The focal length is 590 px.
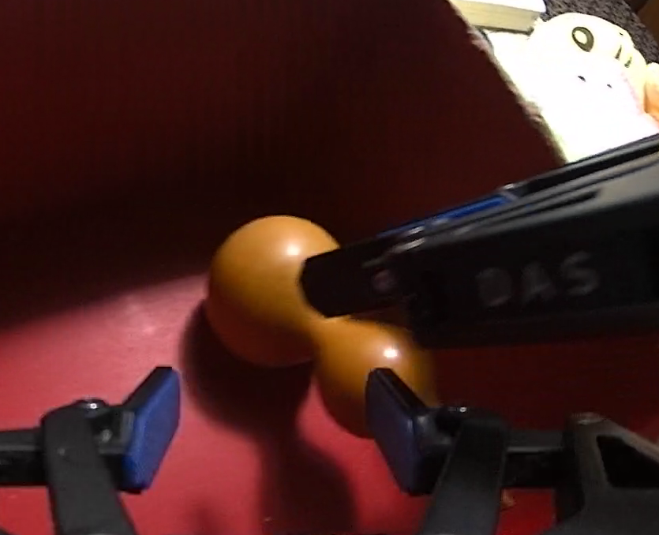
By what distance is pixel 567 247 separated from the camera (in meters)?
0.076

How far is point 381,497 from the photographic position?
0.240 metres

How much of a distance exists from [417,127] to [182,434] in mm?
151

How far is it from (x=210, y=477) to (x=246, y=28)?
0.555ft

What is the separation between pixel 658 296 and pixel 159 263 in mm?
216

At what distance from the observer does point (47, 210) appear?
223mm

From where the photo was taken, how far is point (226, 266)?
21.0 centimetres

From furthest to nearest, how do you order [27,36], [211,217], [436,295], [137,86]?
[211,217]
[137,86]
[27,36]
[436,295]

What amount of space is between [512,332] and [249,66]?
0.537ft

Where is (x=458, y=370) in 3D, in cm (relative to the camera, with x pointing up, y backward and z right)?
(-4.4, -24.4, 5.5)

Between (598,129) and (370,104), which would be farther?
(598,129)

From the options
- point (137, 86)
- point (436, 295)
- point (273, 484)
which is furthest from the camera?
point (273, 484)

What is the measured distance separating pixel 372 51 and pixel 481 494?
0.192 m

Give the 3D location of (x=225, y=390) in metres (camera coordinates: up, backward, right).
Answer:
(-0.051, -0.235, -0.042)

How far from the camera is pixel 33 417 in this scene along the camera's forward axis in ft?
0.643

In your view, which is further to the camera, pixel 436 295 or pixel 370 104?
pixel 370 104

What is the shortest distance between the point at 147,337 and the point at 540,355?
6.10 inches

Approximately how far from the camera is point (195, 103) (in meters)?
0.215

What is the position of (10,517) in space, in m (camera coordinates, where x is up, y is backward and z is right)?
(-0.092, -0.174, -0.111)

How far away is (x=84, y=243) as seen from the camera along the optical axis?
23.8 centimetres

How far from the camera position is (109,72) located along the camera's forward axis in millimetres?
174

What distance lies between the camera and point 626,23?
3.466 ft
